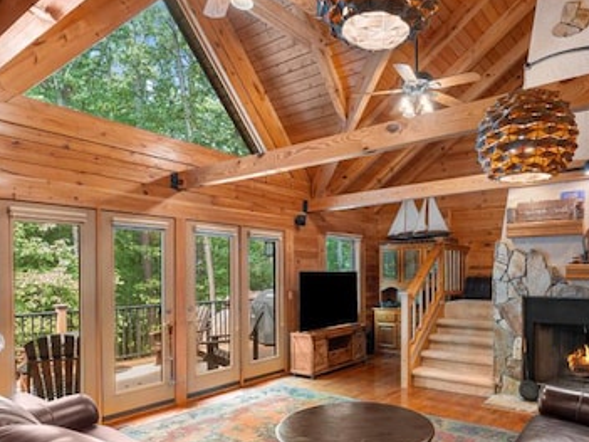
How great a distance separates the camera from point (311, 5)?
12.5 ft

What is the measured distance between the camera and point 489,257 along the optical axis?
7.08 meters

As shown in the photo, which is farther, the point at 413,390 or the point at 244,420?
the point at 413,390

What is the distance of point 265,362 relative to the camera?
5.90 metres

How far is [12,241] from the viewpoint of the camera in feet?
13.4

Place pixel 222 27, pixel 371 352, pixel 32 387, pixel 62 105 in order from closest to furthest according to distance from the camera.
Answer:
pixel 32 387, pixel 62 105, pixel 222 27, pixel 371 352

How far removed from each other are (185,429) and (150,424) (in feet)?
1.36

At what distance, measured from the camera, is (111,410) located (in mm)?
4387

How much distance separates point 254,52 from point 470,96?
310 centimetres

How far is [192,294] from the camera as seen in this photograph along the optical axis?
5.16 metres

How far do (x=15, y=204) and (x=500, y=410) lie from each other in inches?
196

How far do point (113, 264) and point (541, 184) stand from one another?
4658mm

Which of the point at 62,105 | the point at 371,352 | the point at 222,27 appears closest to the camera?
the point at 62,105

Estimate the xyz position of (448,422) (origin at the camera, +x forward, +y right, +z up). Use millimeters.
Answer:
(3703, 1492, -1939)

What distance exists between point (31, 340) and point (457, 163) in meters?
6.50

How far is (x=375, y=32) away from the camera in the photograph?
123cm

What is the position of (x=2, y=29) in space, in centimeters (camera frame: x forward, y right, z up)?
(239, -133, 87)

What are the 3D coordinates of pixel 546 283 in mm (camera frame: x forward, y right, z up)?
(4324, 2830, -690)

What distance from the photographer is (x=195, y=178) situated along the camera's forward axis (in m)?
5.04

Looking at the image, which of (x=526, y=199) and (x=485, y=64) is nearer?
(x=526, y=199)

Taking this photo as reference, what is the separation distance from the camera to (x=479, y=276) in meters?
7.09

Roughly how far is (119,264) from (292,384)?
255 cm

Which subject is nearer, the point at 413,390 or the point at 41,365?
the point at 41,365
